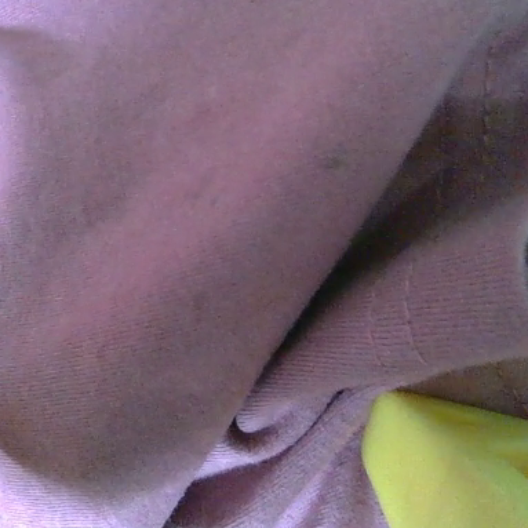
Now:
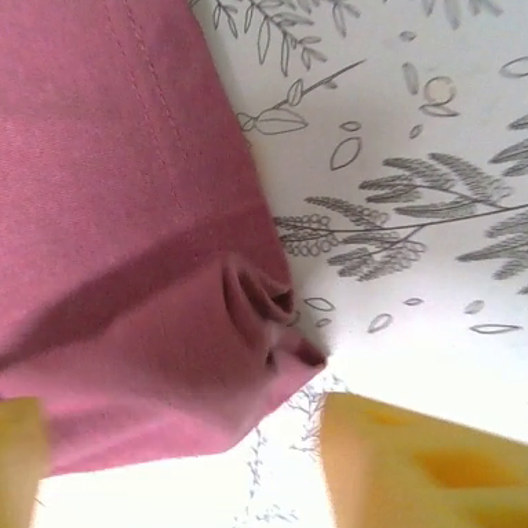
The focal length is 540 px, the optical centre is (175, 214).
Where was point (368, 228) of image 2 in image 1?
out of view
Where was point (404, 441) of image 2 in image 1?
on the gripper
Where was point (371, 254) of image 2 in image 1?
out of view
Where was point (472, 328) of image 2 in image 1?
out of view
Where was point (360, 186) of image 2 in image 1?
out of view
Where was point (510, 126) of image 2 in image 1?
out of view
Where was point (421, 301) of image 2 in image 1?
out of view
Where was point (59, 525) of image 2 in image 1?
out of view
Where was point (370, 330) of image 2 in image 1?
out of view
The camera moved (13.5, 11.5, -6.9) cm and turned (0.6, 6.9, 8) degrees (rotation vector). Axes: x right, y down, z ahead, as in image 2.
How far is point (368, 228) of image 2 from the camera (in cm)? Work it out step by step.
Same point in image 1: out of view, so can't triangulate
Estimated depth ≈ 12.4 cm
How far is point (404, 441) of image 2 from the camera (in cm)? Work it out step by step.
Same point in image 1: it moves with the camera, so can't triangulate
Estimated depth ≈ 7.2 cm
